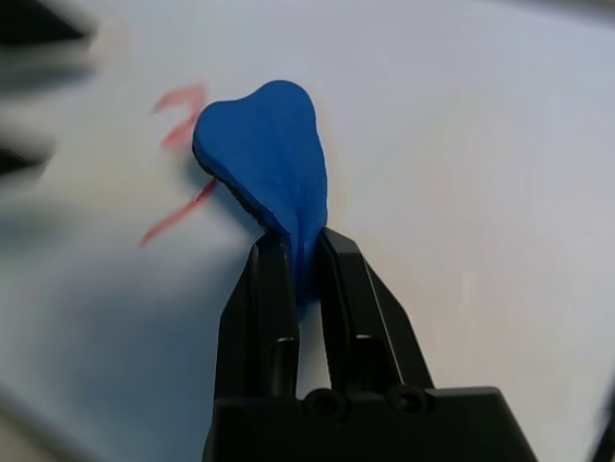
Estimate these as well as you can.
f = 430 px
estimated depth of the surface at (274,345)	3.3 in
which farther the surface at (250,293) vs the surface at (121,355)	The surface at (121,355)
the surface at (352,275) camera distance	4.2 in
dist the surface at (463,201) to the surface at (274,345)	4.6 in
camera-to-surface at (463,201) distance	6.8 in
distance between the surface at (352,275) and the surface at (328,13)	6.0 in
